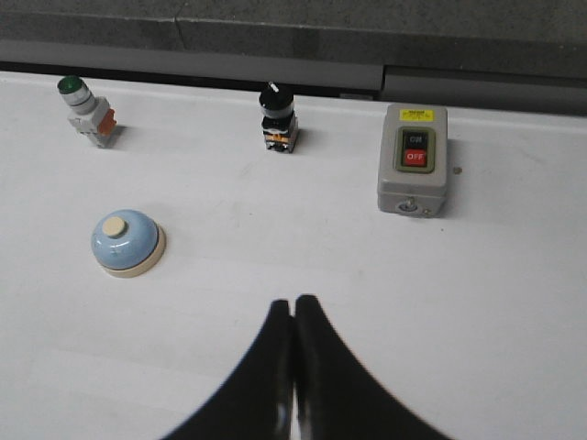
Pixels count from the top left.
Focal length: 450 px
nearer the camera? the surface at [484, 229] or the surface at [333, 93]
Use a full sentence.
When the surface at [484, 229] and the surface at [333, 93] are compared by distance to the camera, the closer is the surface at [484, 229].
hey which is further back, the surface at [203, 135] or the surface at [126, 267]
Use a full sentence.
Comparing how far the surface at [203, 135] and the surface at [126, 267] are from the camera, the farther is the surface at [203, 135].
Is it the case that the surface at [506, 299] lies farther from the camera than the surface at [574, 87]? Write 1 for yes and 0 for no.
0
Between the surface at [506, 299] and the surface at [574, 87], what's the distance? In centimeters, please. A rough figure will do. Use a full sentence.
The distance separating the surface at [506, 299] and the surface at [574, 87] is roughly 24 centimeters.
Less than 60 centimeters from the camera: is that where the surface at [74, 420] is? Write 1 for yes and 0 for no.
1
